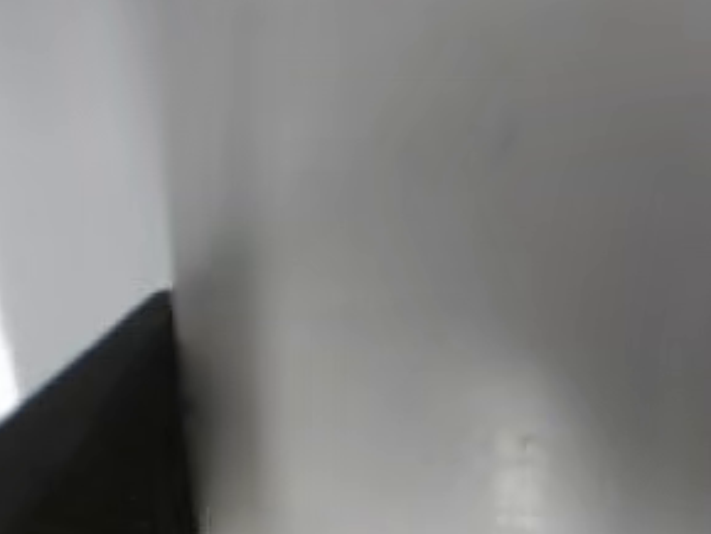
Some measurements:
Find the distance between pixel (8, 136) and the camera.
148 millimetres from the camera.

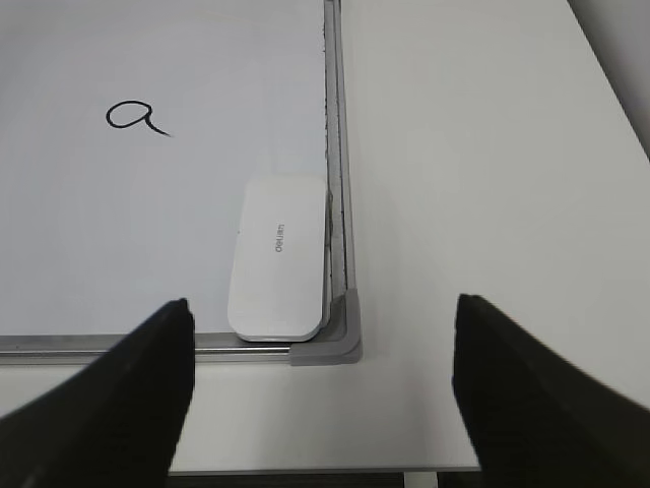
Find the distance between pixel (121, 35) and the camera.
517 millimetres from the camera.

